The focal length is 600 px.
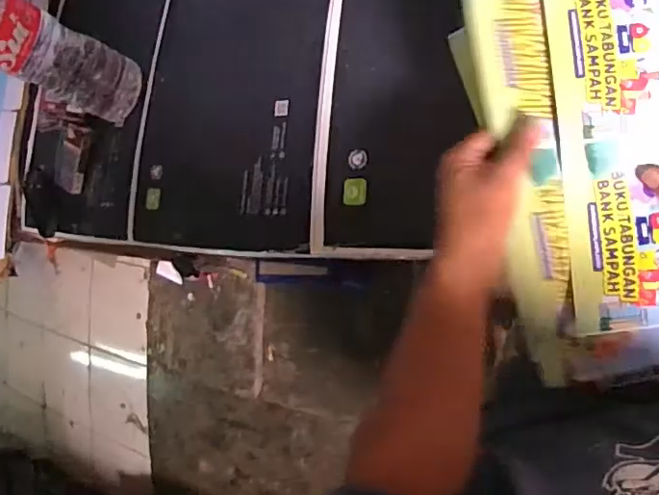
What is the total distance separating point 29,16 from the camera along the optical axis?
23.02 inches

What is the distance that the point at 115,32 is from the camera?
787mm

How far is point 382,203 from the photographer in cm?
57.4

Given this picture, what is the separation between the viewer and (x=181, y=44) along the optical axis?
2.358 ft

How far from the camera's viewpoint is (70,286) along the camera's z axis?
1.883m

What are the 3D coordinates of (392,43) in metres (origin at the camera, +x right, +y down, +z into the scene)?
(0.060, -0.207, 0.581)

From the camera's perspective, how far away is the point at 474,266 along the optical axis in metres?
0.434

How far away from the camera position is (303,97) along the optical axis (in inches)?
24.50

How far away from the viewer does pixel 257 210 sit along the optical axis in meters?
0.642

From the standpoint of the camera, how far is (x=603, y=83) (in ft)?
1.311
